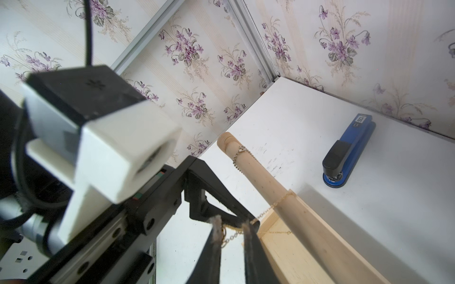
Q1. how far till the fingertips are even with the blue stapler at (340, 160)
Measure in centimeters.
A1. 18.3

Q2. The blue stapler, left of the hand or right of it?
A2. right

